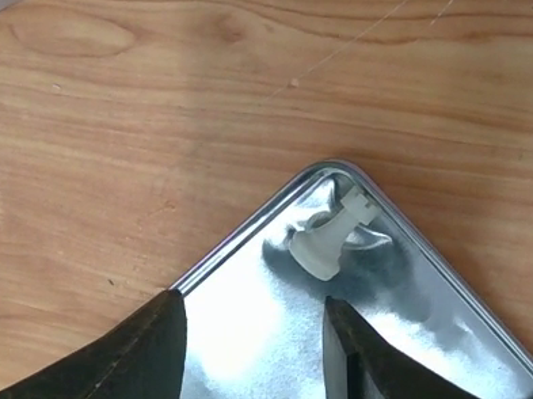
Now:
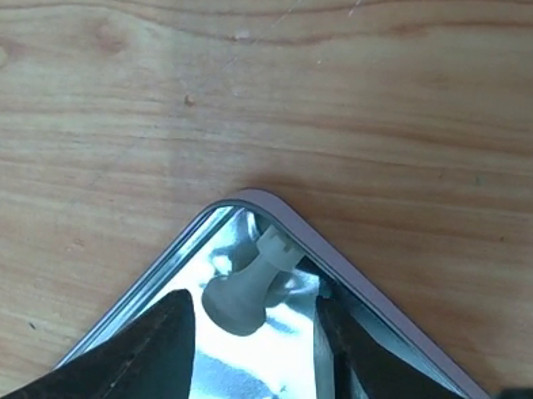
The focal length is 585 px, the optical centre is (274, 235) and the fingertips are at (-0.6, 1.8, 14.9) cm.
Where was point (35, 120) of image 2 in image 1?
[150, 95]
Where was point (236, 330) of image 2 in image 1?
[318, 275]
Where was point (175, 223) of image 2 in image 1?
[264, 187]
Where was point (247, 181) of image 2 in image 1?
[332, 152]
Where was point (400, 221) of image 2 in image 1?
[456, 188]
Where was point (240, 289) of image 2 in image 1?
[322, 241]
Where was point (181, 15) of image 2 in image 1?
[294, 15]
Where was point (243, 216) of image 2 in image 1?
[329, 180]
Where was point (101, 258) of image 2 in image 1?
[190, 218]
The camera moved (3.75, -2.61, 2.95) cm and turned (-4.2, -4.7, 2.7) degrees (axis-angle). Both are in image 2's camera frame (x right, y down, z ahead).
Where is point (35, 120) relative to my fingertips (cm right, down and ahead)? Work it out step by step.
Same point in image 1: (150, 95)
Lens distortion: small
Corrected for the turn = (150, 95) rotated by (4.2, 4.7, -2.7) degrees = (190, 56)
Shift in x = 190 - 35 = 155 px
Pixels from centre = 190 - 274 = -84 px
Depth = (focal length * move right - pixels from centre * move ahead) / shift = (585 * 3.75 - (-84) * 2.95) / 155 = (2193.75 - (-247.8)) / 155 = 2441.55 / 155 = 15.8 cm
Right of the camera = (x - centre x) * depth / focal length = (35 - 274) * 15.8 / 585 = -6.5 cm
Down from the camera = (y - centre y) * depth / focal length = (120 - 235) * 15.8 / 585 = -3.1 cm
Offset = (right, down, depth) - fingertips = (-6.5, -3.1, 15.8) - (-0.6, 1.8, 14.9) = (-5.9, -4.9, 0.9) cm
Between the fingers? no
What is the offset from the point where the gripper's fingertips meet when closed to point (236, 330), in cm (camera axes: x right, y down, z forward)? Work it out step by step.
Same point in image 1: (318, 275)
Lens distortion: small
Corrected for the turn = (318, 275) rotated by (4.2, 4.7, -2.7) degrees = (367, 229)
Shift in x = 367 - 236 = 131 px
Pixels from centre = 367 - 274 = 93 px
Depth = (focal length * move right - pixels from centre * move ahead) / shift = (585 * 3.75 - 93 * 2.95) / 131 = (2193.75 - 274.35) / 131 = 1919.4 / 131 = 14.7 cm
Right of the camera = (x - centre x) * depth / focal length = (236 - 274) * 14.7 / 585 = -1.0 cm
Down from the camera = (y - centre y) * depth / focal length = (330 - 235) * 14.7 / 585 = 2.4 cm
Offset = (right, down, depth) - fingertips = (-1.0, 2.4, 14.7) - (-0.6, 1.8, 14.9) = (-0.4, 0.6, -0.2) cm
Between the fingers? yes
